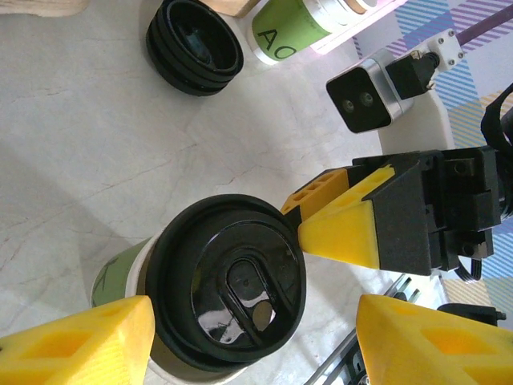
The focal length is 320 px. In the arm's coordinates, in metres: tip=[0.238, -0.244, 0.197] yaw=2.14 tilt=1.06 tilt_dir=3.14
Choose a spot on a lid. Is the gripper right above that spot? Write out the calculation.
Lid: at (224, 289)
Spot straight below the gripper: (158, 314)
Gap right in the image ~ 0.023 m
Gap up in the image ~ 0.010 m
Image right, in the arm's axes = (cos(yaw), sin(yaw)) = (cos(2.14), sin(2.14)) = (-0.539, 0.842)
Image up, in the arm's axes = (-sin(yaw), cos(yaw)) = (-0.842, -0.539)
Move = gap right * image right + gap up * image up = 0.023 * (-0.539, 0.842) + 0.010 * (-0.842, -0.539) = (-0.021, 0.014) m
Goal = tip + move = (0.238, -0.244) + (-0.021, 0.014) = (0.217, -0.230) m
Distance to move = sqrt((-0.021)**2 + 0.014**2) = 0.025 m
Lined up (within 0.02 m)? 0.025 >= 0.02, so no
